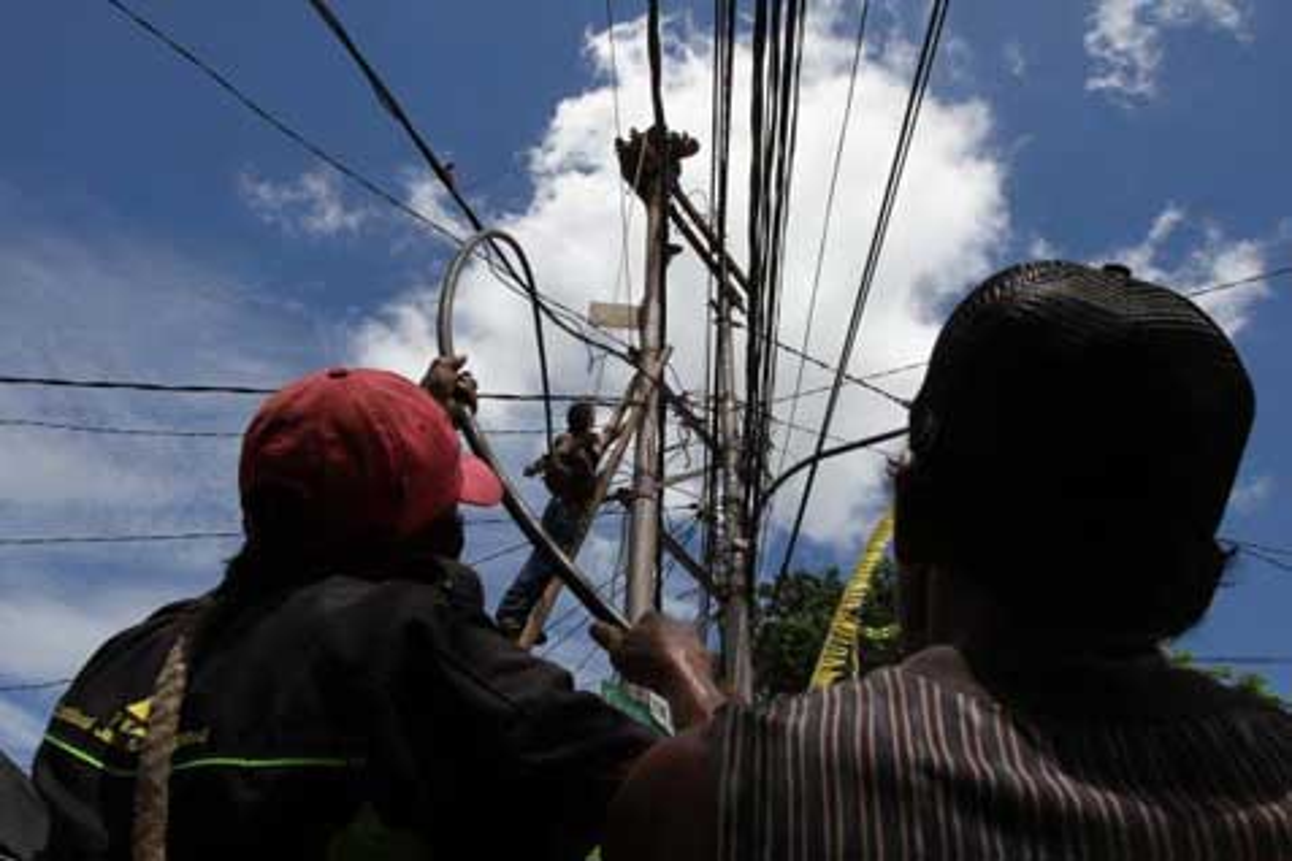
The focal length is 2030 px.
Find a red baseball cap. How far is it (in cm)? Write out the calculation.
Pixel: (361, 456)
Edge pixels: (245, 437), (499, 483)
Span in pixels = √((499 - 245)² + (483 - 437)²) = 258 px
Actual span ≈ 22.7 cm
Depth = focal length × actual span / span in pixels = 2030 × 22.7 / 258 = 178.6 cm
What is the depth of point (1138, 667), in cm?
162.7
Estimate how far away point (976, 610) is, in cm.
164.9
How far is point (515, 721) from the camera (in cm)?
169.8
